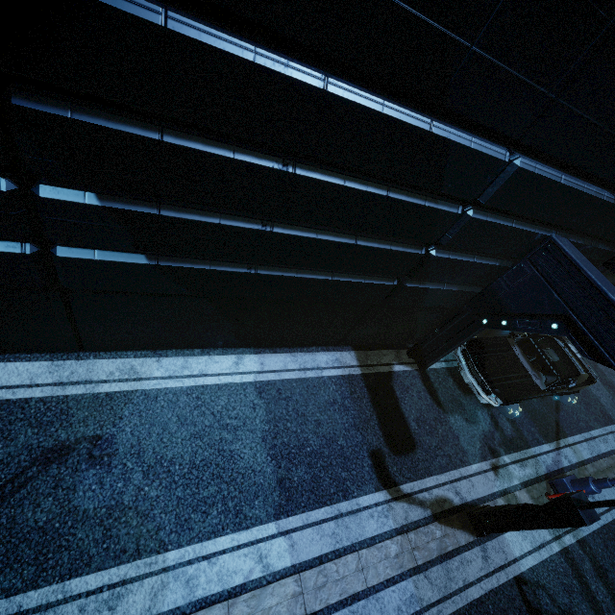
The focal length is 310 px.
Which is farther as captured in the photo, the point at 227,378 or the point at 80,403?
the point at 227,378

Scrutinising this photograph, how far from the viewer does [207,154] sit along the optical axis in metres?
3.40

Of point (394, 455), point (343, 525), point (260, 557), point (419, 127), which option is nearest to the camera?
point (419, 127)

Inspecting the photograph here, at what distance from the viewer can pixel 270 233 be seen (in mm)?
4559

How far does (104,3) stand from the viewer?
232 cm

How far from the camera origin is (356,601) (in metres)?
5.55

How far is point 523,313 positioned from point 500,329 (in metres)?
0.75

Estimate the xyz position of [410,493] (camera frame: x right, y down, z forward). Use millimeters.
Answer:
(2386, 4294, 7102)

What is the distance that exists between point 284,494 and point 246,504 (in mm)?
775

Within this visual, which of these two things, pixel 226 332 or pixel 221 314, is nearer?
pixel 221 314

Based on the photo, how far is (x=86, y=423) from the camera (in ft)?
18.3

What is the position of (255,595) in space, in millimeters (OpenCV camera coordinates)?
(-859, 4720, 5043)

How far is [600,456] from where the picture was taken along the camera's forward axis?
410 inches

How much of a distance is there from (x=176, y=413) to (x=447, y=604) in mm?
6543

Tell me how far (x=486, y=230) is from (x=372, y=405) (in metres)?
4.97

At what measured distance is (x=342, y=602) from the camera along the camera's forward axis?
545 centimetres

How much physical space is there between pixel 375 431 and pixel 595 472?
317 inches

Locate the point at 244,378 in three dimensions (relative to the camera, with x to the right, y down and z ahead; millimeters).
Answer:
(-1482, 1663, 7242)

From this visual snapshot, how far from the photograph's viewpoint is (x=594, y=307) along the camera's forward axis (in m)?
5.66

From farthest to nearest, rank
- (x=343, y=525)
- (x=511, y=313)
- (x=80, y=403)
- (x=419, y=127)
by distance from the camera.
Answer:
(x=511, y=313), (x=343, y=525), (x=80, y=403), (x=419, y=127)

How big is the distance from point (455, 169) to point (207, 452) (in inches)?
257

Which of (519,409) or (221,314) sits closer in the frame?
(221,314)

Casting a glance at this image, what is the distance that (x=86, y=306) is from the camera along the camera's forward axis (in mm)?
5188
